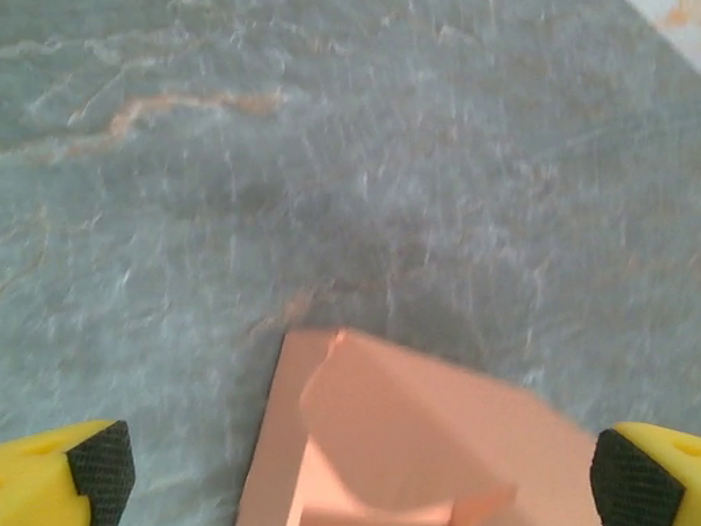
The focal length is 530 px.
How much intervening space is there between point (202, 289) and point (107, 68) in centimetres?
9.8

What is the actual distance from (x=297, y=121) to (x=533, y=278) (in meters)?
0.217

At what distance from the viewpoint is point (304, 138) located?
0.271 meters

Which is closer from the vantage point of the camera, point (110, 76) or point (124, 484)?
point (124, 484)

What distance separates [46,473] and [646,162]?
22.53 inches

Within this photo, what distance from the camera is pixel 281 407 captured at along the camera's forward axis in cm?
23.1

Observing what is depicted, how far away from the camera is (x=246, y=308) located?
0.809 feet

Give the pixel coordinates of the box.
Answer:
(406, 464)

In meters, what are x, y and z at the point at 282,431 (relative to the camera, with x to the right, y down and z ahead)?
(-0.028, 0.071, 0.225)

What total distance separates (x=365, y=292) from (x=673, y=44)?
52.4 cm

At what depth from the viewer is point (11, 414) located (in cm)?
18.9

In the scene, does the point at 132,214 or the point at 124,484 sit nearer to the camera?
the point at 124,484

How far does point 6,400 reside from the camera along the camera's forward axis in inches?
7.41

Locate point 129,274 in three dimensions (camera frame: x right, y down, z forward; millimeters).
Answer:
(-89, 5, 216)

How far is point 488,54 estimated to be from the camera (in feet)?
1.211

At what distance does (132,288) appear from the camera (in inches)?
8.51

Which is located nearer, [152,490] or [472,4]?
[152,490]

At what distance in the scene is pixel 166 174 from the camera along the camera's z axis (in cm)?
22.6
